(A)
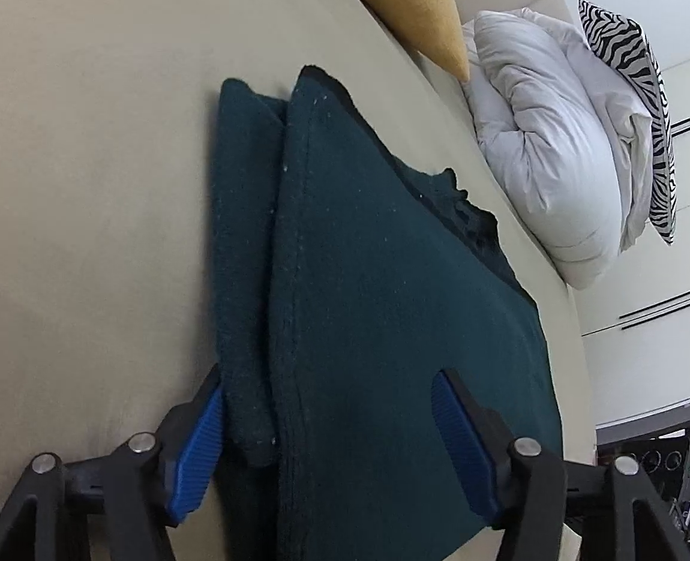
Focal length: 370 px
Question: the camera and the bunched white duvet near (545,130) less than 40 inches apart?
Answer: yep

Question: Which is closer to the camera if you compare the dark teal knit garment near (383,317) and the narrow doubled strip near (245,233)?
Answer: narrow doubled strip

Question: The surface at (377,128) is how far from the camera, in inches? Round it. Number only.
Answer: 10

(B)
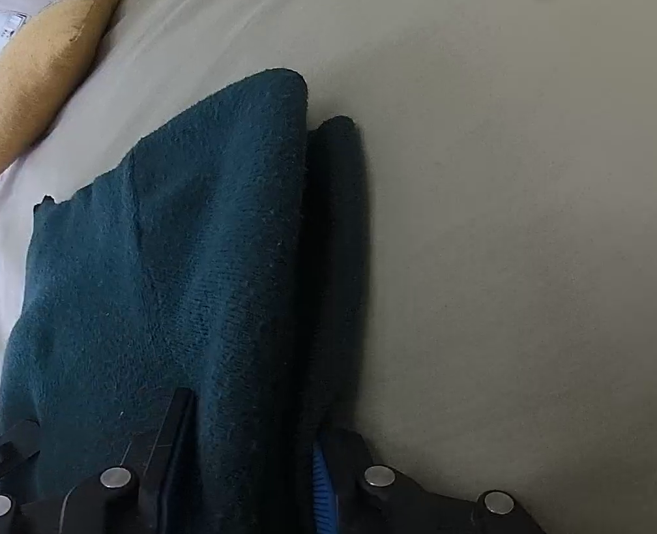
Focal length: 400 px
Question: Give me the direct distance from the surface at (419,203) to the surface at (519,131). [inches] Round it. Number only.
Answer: 2

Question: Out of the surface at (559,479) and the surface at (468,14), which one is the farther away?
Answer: surface at (468,14)

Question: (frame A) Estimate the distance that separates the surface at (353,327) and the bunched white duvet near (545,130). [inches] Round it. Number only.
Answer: 22

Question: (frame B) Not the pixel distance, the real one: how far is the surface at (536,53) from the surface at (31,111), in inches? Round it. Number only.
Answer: 21

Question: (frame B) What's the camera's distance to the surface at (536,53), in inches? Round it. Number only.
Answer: 5

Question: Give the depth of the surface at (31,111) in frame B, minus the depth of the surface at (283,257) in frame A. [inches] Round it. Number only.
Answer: 10

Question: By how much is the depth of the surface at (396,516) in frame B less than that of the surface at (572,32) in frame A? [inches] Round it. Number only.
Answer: 20

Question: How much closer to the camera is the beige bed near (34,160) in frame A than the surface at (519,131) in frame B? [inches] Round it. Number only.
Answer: 2

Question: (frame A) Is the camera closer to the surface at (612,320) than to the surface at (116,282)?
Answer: nope

